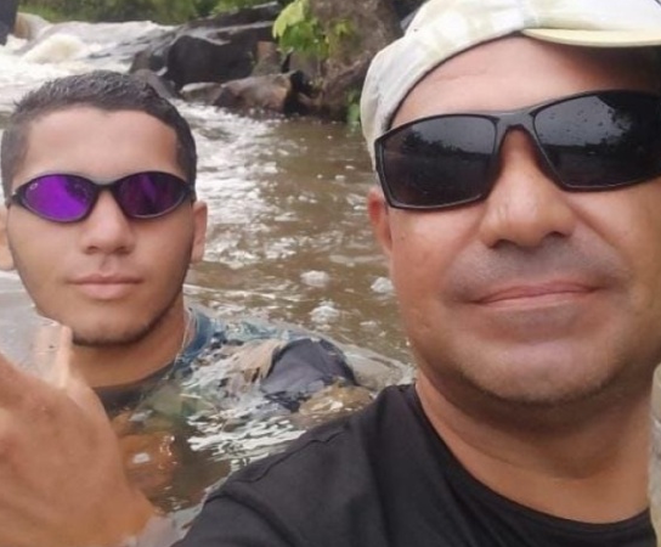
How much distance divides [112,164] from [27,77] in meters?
14.7

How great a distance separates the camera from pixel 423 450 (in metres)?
1.58

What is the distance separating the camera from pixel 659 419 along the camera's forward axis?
976mm

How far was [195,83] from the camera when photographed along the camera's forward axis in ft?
49.9

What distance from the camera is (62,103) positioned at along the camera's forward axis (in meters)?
2.96

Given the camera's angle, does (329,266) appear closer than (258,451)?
No

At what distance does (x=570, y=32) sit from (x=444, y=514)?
2.20 ft

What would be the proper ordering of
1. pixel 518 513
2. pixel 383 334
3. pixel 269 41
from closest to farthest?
pixel 518 513, pixel 383 334, pixel 269 41

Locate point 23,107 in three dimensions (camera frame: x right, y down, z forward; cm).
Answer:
(-82, -44, 306)

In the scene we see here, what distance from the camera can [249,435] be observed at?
288cm

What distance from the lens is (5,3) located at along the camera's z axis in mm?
27012

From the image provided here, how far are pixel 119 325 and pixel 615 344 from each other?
1548 millimetres

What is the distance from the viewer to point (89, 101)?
295cm

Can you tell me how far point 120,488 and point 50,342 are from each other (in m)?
0.30

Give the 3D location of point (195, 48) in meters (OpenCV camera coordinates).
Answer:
(-1.87, -3.11, 15.86)

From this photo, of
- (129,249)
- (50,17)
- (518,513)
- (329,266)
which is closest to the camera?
(518,513)

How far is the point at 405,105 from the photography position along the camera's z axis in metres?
1.69

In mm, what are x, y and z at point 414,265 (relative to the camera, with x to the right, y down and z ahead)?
(115, -11, 1585)

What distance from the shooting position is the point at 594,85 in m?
1.60

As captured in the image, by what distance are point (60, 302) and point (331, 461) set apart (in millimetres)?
1404

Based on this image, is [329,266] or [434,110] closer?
[434,110]

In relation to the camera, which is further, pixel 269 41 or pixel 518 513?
pixel 269 41

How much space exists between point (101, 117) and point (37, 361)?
1.00m
